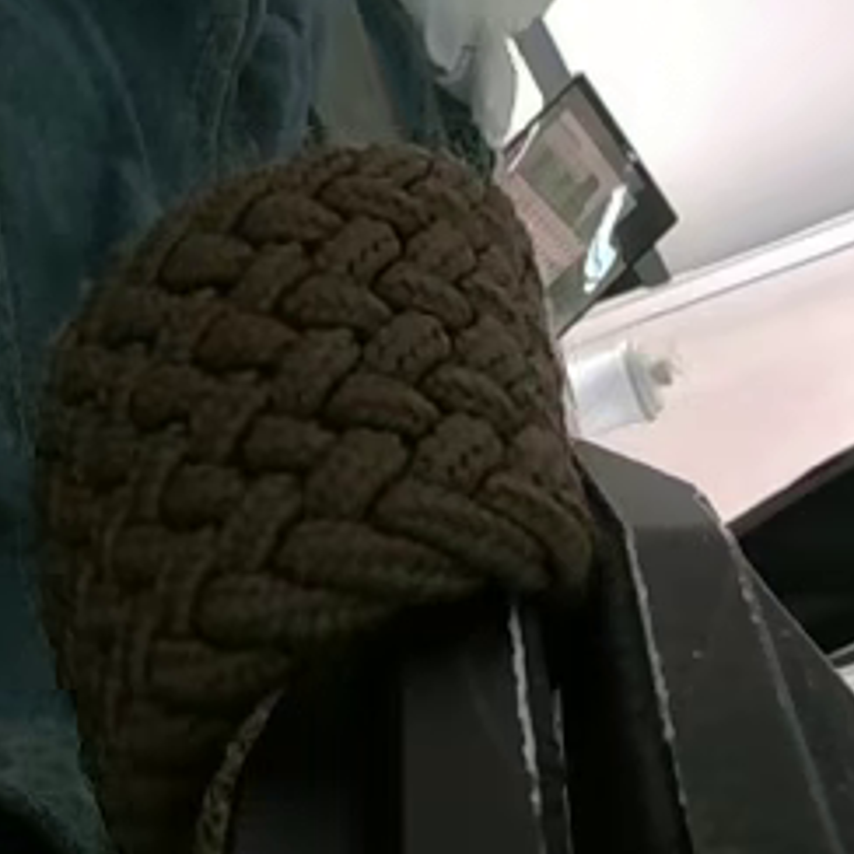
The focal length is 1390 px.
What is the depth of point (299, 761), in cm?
6.9
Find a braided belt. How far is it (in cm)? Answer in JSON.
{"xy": [313, 449], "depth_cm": 7.4}
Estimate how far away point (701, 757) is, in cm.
6.3
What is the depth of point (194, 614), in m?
0.072
